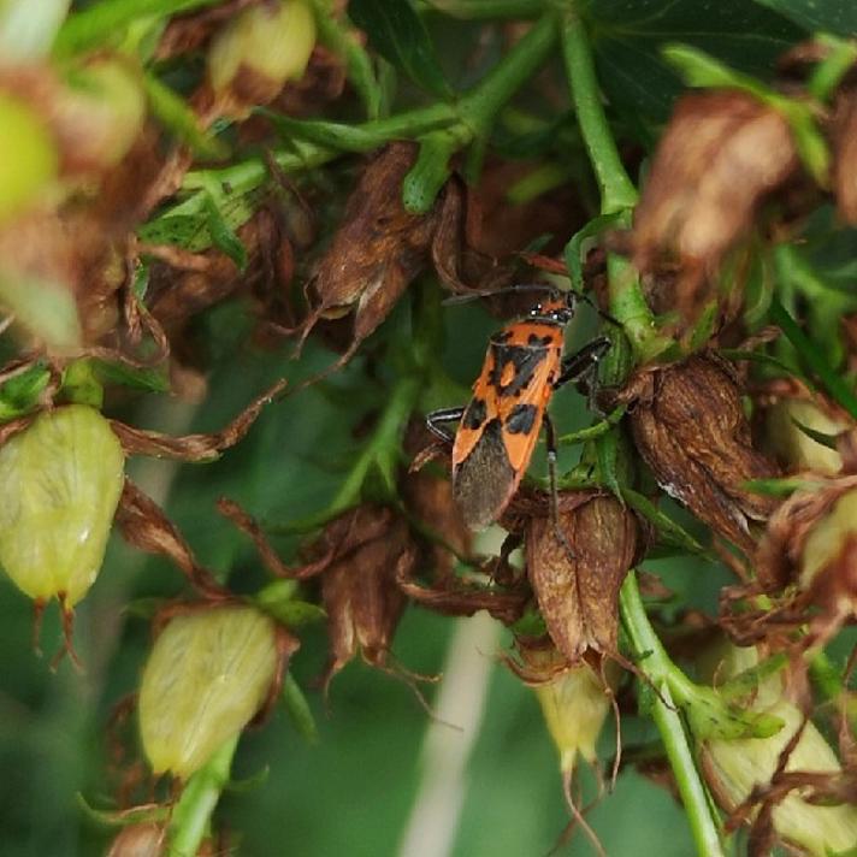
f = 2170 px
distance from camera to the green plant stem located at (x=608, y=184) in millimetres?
79 mm
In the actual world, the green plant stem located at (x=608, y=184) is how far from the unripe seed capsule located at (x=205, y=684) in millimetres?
24 mm
